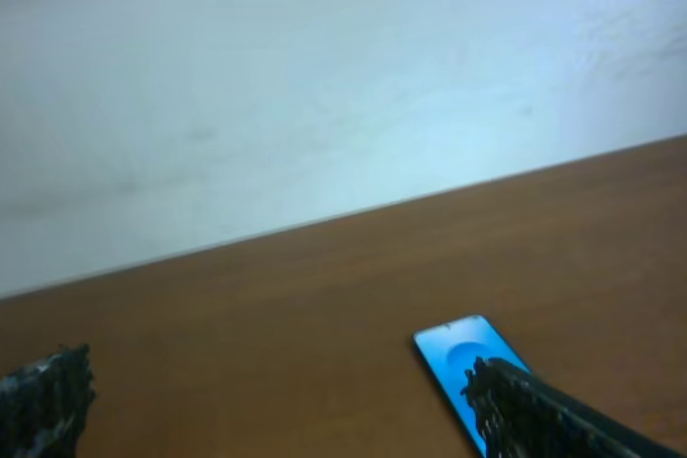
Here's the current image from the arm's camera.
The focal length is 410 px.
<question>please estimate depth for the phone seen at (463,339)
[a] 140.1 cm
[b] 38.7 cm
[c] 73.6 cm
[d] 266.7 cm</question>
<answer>b</answer>
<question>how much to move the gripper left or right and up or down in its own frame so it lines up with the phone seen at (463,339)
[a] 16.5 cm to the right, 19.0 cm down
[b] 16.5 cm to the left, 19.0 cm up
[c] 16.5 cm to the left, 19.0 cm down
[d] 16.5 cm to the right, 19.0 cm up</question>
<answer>a</answer>
